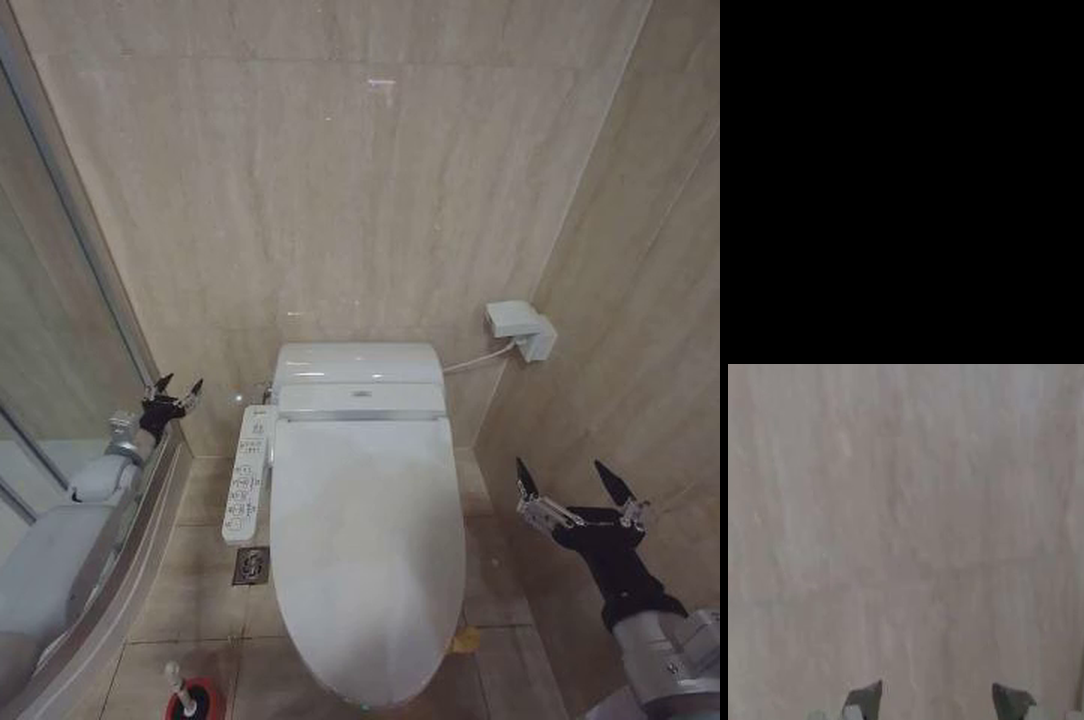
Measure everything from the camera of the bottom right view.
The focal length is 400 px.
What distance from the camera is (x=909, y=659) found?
0.400 metres

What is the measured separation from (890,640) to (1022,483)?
0.180 metres

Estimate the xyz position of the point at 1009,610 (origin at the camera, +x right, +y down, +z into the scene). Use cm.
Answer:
(10.8, 5.4, 40.9)

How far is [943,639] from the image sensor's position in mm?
402

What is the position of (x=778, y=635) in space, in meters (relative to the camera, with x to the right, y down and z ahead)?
(-0.125, 0.069, 0.389)

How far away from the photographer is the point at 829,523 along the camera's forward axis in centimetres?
38.8

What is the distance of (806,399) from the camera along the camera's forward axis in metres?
0.382

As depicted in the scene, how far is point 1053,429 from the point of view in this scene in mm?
404

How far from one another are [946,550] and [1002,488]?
0.242ft

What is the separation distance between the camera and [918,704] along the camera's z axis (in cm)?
40.3

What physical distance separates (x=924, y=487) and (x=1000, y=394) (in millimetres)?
102

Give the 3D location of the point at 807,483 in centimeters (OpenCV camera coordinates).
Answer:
(-9.3, -4.1, 38.5)

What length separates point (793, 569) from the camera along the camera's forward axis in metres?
0.387

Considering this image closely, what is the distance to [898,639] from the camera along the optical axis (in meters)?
0.397

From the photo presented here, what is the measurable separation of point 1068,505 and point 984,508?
92mm

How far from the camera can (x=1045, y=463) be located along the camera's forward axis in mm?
405

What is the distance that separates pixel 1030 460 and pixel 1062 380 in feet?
0.225

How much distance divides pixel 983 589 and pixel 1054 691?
0.121 meters
